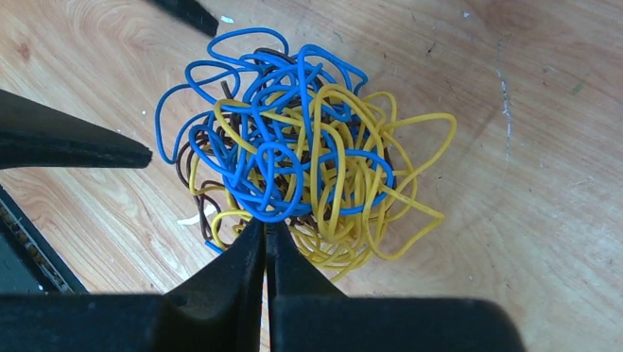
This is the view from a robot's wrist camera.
The range from the camera to pixel (482,74) is 15.5 cm.
Seen from the camera, pixel (341,288) lies at a depth of 18.8 cm.
Measured in 3D, the distance from pixel (341,288) to pixel (474,263) is 5.9 cm.
